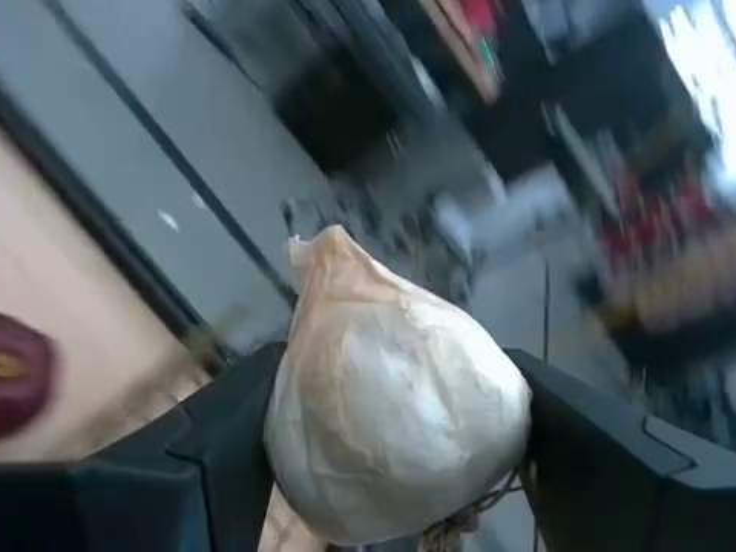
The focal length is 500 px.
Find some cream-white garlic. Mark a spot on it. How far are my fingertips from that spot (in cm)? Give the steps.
Where the fingertips would meet: pixel (402, 363), depth ≈ 10.9 cm
Cream-white garlic: pixel (387, 390), depth ≈ 7.9 cm
Ahead = object depth − fingertip depth = 7.9 − 10.9 = -3.0 cm
Right of the fingertips ≈ -0.5 cm
Down from the fingertips ≈ -0.1 cm
Straight-line distance = √(ahead² + right² + down²) = √((-3.0)² + (-0.5)² + (-0.1)²) = 3.0 cm
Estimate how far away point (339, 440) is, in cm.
7.8
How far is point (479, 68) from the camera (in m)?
2.214
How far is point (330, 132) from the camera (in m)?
2.423
